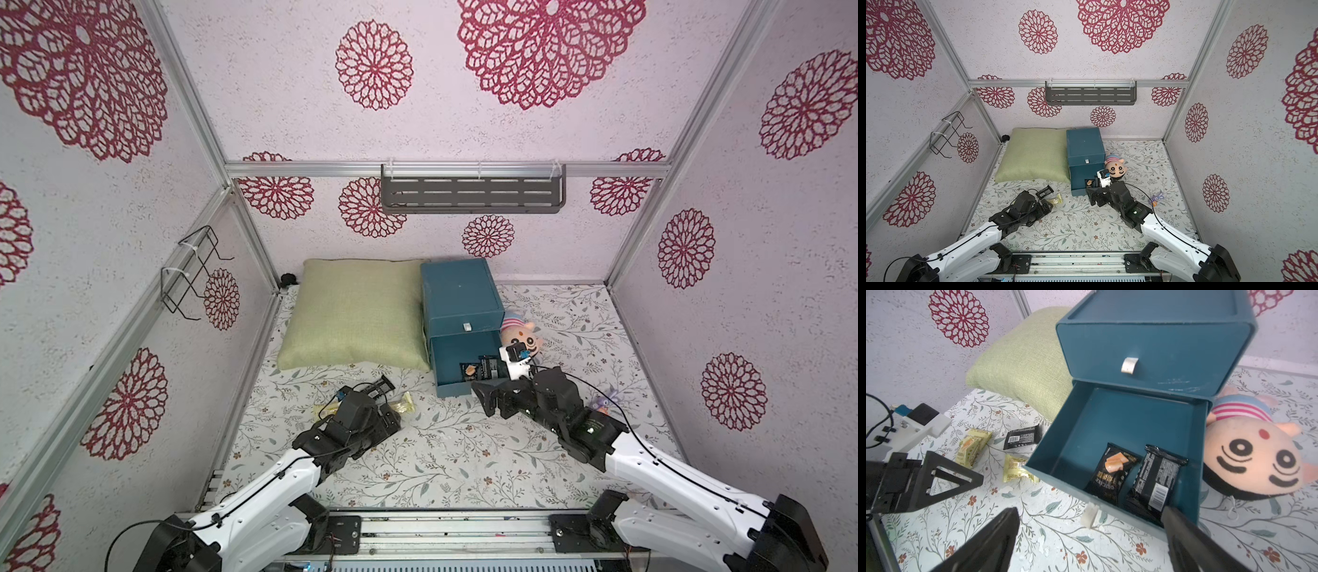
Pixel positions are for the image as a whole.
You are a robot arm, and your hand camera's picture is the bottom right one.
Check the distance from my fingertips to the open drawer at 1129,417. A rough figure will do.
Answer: 0.20 metres.
